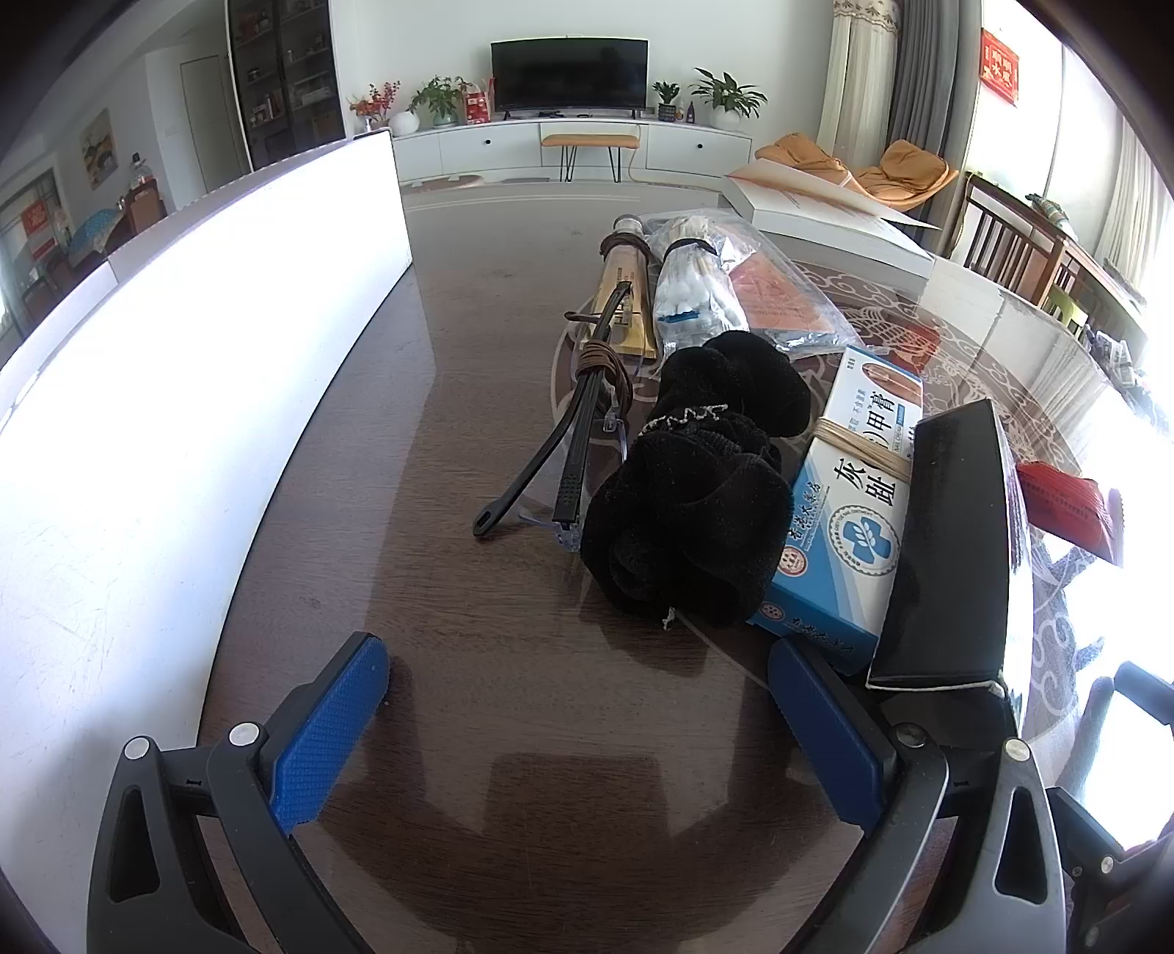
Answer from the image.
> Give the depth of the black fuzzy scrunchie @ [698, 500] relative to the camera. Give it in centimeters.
Its depth is about 8.5 centimeters.
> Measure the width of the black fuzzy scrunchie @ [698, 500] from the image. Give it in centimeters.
The black fuzzy scrunchie @ [698, 500]: about 3.5 centimeters.
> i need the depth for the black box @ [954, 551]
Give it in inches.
I'd estimate 3.0 inches.
